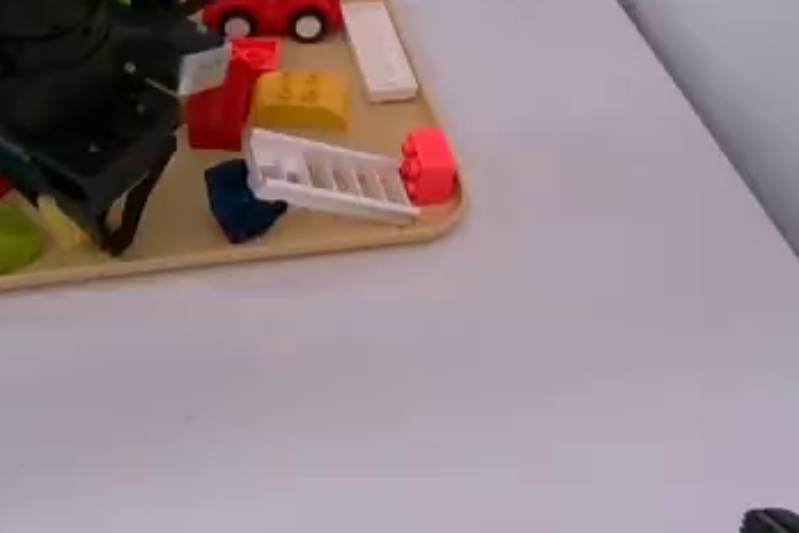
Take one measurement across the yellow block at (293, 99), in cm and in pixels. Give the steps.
Actual size ≈ 5.8 cm
Edge pixels: (255, 96), (349, 104)
Size in pixels = √((349 − 255)² + (104 − 96)²) = 94 px
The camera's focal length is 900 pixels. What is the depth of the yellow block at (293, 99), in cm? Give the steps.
Depth = focal length × actual size ÷ size in pixels = 900 × 5.8 ÷ 94 = 55.5 cm
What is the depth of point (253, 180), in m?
0.477
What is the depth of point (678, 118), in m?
0.588
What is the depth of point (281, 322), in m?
0.470
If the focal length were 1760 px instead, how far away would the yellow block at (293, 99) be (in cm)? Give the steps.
Depth = focal length × actual size ÷ size in pixels = 1760 × 5.8 ÷ 94 = 108.6 cm
